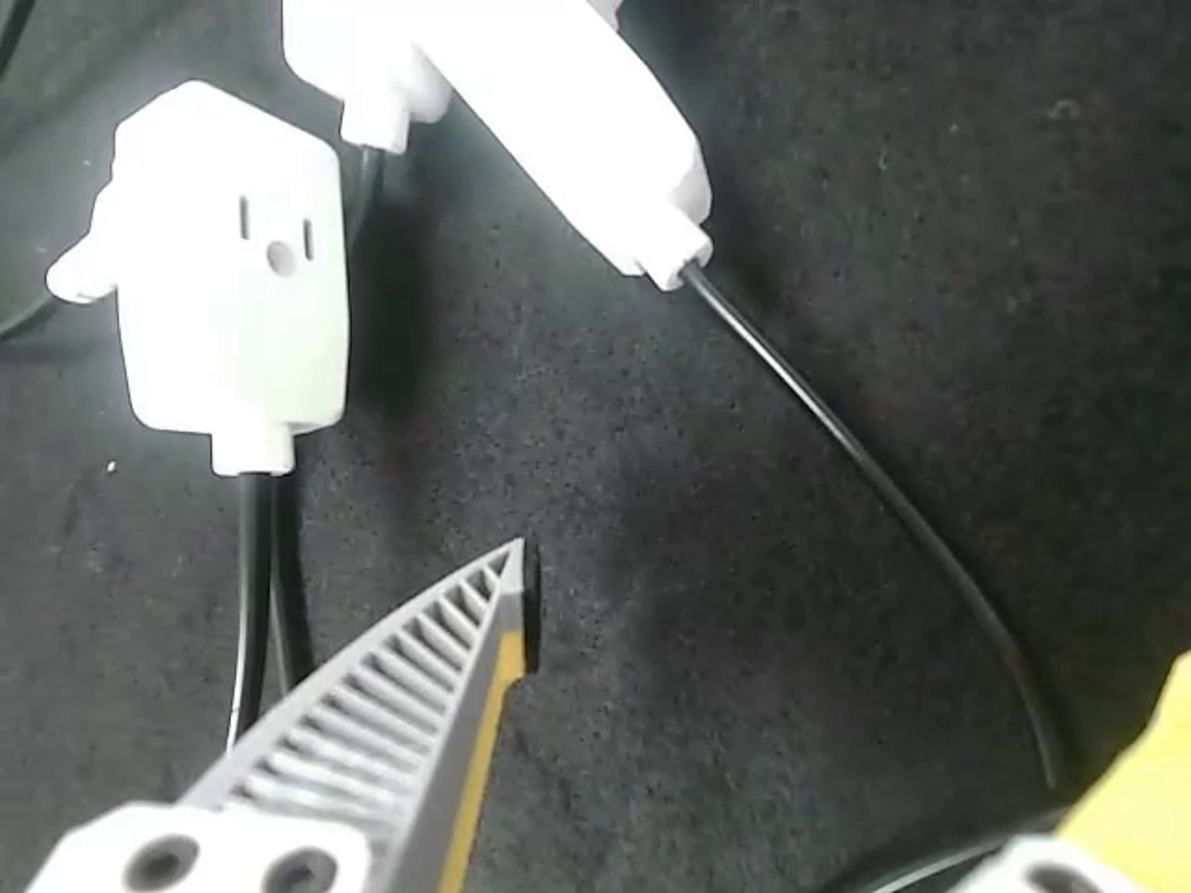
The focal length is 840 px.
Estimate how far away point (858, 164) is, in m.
0.13
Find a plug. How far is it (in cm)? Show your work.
Pixel: (216, 222)
Edges: (154, 426), (298, 130)
Size in the image = sqrt((298 - 154)^2 + (426 - 130)^2) = 329 px
Real size ≈ 5.1 cm
Depth = focal length * real size / size in the image = 840 * 5.1 / 329 = 13.0 cm
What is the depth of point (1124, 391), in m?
0.12
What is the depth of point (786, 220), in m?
0.13
